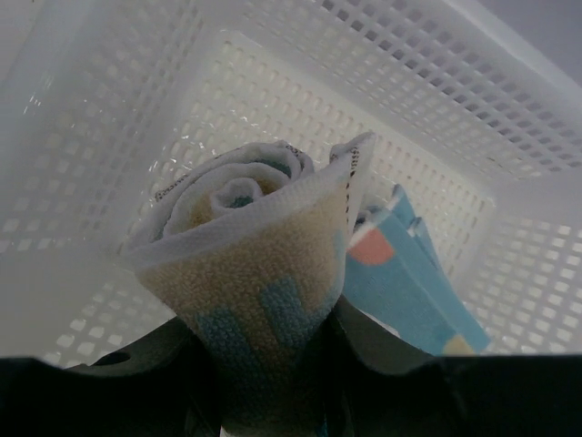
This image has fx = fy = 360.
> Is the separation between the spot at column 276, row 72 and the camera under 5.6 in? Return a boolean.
false
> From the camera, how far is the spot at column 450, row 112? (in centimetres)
25.3 cm
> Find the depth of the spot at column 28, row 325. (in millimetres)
212 mm
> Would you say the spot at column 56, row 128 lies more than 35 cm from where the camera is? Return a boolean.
false
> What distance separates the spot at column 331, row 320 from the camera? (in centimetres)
9.7 cm
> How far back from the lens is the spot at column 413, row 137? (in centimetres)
28.4 cm
